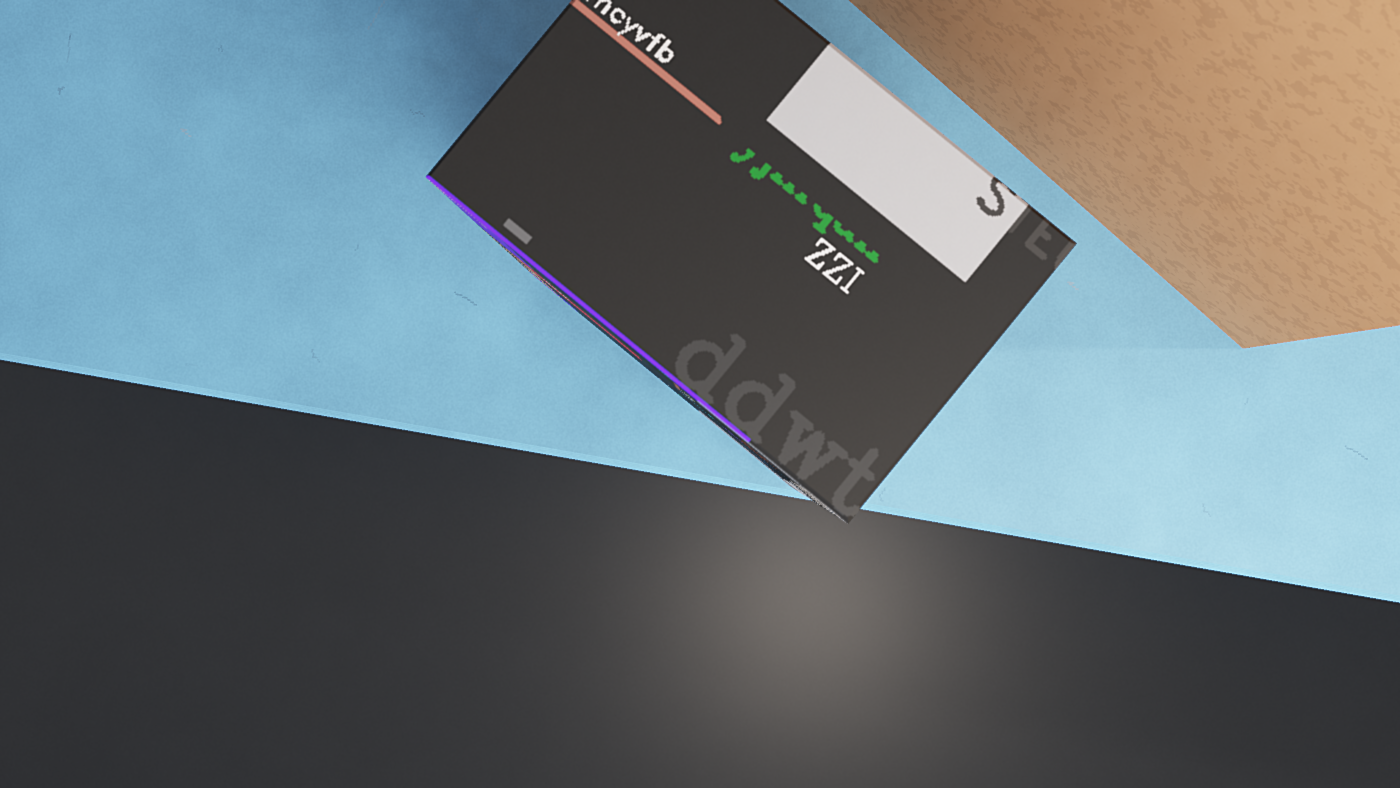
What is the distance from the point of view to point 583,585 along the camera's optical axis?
3.626 ft

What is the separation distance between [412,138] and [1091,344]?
20.2 cm

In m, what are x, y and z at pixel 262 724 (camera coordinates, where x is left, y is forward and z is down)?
(0.340, 1.103, 0.257)

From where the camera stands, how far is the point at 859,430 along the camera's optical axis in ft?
0.790

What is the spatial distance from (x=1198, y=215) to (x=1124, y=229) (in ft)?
0.157

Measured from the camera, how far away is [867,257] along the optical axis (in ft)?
0.792

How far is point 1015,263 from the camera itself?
0.241 m

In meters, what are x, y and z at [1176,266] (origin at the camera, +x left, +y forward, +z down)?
(-0.130, 0.386, -0.035)

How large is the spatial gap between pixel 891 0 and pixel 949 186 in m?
0.154

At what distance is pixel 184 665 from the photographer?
110.4 centimetres

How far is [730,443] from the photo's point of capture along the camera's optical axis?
40.1 cm

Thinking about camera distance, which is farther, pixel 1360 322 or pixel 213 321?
pixel 213 321

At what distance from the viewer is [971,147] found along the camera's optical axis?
40.3cm

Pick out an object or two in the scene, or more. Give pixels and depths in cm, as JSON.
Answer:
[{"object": "box", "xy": [754, 227], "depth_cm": 24.2}]

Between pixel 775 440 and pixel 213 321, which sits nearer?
pixel 775 440

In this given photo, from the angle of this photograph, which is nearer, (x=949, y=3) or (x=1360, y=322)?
(x=1360, y=322)

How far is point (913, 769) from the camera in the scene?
110.1 centimetres

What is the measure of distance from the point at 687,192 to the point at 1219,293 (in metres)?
0.197
